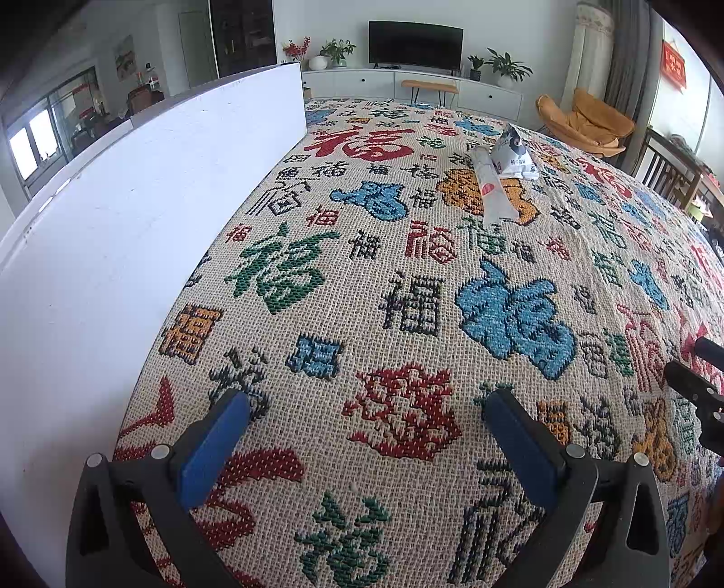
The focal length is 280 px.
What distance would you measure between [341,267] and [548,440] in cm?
12.9

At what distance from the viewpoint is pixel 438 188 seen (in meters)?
0.208

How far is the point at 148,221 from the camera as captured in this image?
0.106m

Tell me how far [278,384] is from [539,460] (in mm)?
104

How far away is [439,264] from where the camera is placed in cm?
15.6

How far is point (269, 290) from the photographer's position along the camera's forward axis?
5.75 inches

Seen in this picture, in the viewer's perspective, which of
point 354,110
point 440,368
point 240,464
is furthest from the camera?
point 354,110

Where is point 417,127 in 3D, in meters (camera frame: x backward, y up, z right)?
(-0.304, 0.242, 0.067)

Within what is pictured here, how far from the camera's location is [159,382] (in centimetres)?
11.1

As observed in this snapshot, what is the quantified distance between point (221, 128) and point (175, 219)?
0.243ft

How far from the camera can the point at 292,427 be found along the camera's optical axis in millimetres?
104

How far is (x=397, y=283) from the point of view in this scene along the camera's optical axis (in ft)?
0.485

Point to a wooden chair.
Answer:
(670, 177)

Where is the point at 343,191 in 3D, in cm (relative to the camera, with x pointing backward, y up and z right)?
(-20.3, 9.3, -1.8)

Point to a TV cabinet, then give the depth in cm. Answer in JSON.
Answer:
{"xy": [362, 87], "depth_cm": 197.9}

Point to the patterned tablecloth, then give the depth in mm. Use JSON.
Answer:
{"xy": [362, 317], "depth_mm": 135}

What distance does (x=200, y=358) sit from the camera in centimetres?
12.1

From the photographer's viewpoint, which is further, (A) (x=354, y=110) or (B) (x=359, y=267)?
(A) (x=354, y=110)

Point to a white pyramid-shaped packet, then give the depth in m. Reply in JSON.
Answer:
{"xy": [514, 149], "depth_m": 0.208}

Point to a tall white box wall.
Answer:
[136, 204]

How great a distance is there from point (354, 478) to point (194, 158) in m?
0.189

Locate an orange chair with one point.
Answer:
[584, 122]

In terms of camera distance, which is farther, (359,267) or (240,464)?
(359,267)
